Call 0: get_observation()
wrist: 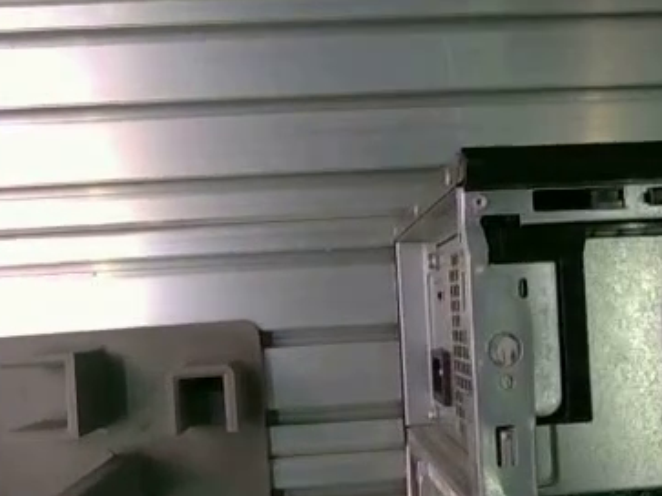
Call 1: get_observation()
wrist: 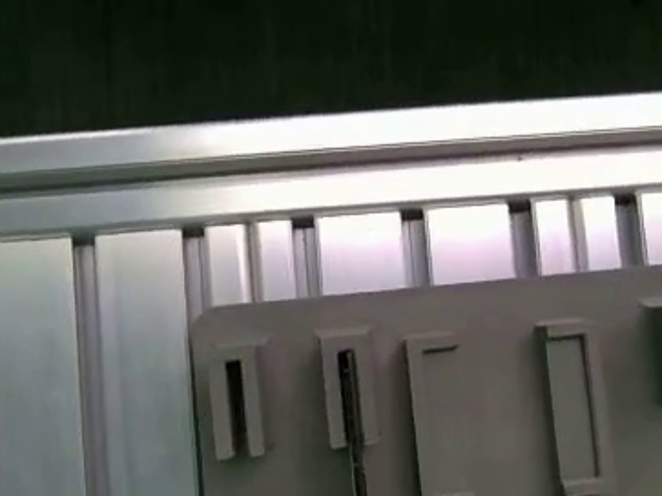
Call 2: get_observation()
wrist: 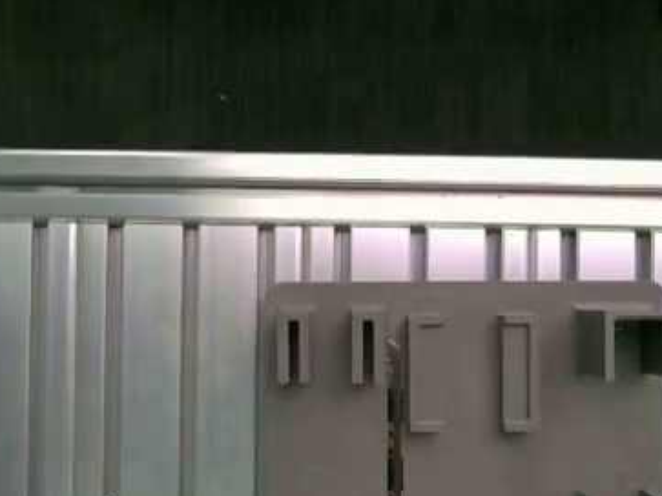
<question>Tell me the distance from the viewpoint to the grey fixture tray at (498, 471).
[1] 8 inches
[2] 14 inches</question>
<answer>2</answer>
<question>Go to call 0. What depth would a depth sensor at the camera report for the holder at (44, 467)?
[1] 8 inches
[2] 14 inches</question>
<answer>2</answer>
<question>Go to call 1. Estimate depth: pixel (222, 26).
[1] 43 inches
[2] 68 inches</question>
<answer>1</answer>
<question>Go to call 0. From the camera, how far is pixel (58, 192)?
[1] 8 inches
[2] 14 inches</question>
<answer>2</answer>
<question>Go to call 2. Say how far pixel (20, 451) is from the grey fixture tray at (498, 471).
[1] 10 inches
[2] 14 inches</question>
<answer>1</answer>
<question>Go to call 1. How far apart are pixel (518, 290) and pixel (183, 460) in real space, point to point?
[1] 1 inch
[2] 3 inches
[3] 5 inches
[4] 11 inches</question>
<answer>3</answer>
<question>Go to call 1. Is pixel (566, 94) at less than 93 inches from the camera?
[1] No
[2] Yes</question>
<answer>2</answer>
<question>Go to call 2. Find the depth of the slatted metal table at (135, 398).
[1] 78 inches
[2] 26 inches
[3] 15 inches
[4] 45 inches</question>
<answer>3</answer>
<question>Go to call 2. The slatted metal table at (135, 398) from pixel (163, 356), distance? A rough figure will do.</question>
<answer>1 inch</answer>
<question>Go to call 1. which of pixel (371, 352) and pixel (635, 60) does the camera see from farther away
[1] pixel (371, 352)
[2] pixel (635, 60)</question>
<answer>2</answer>
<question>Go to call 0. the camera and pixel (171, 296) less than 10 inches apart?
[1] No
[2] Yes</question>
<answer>1</answer>
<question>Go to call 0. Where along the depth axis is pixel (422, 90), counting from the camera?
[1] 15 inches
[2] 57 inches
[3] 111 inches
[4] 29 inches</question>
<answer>1</answer>
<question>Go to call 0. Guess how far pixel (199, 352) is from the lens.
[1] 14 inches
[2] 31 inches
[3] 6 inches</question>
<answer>1</answer>
